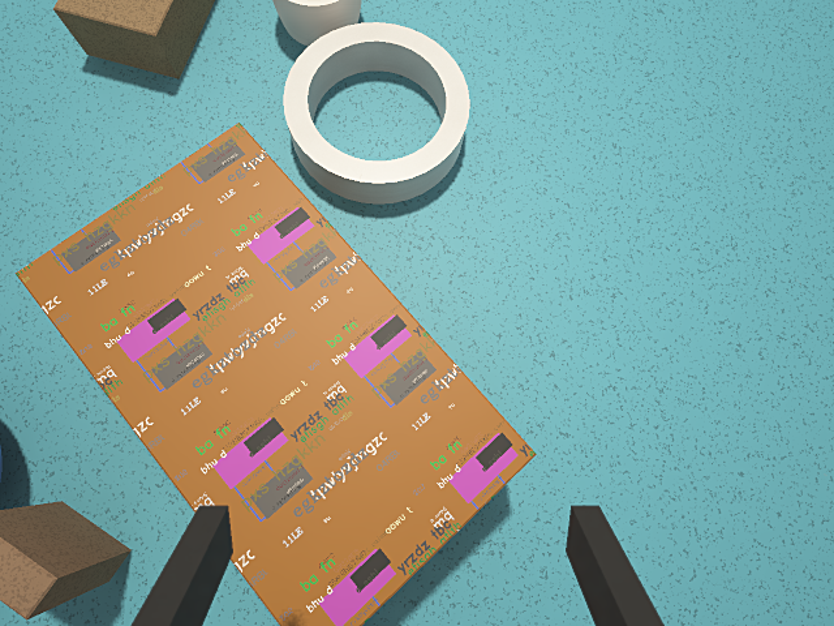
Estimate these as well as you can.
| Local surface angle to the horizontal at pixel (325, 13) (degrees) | 89 deg |
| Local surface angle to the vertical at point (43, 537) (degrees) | 0 deg |
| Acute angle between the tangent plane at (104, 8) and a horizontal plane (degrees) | 0 deg |
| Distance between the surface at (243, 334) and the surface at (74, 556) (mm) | 112 mm |
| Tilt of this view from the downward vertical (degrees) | 15 deg |
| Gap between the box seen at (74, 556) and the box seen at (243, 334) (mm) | 51 mm |
